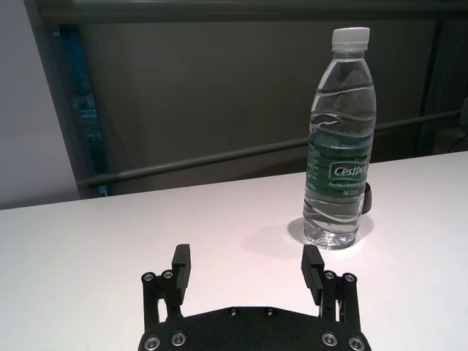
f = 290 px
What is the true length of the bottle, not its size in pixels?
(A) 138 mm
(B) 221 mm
B
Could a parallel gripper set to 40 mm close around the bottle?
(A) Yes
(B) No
B
